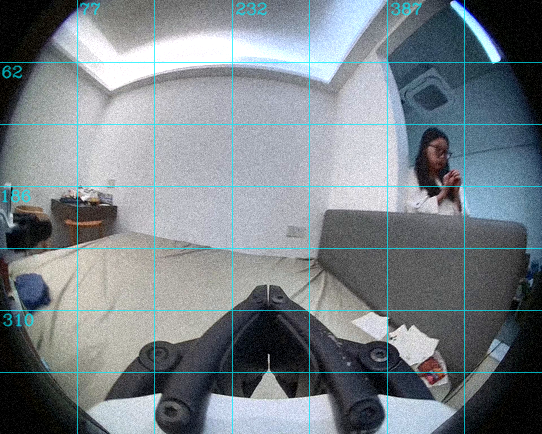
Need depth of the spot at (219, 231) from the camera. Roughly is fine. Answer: 5 feet
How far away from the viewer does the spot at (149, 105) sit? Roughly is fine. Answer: 4 feet
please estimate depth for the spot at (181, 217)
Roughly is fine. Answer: 4 feet
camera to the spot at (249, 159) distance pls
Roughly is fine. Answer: 5 feet
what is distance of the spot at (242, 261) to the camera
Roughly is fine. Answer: 4 feet
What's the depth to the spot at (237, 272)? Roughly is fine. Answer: 3 feet
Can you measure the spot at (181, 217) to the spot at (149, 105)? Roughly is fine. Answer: 5 feet
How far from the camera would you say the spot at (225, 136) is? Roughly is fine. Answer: 4 feet
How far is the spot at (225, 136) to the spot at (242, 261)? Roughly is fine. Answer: 4 feet
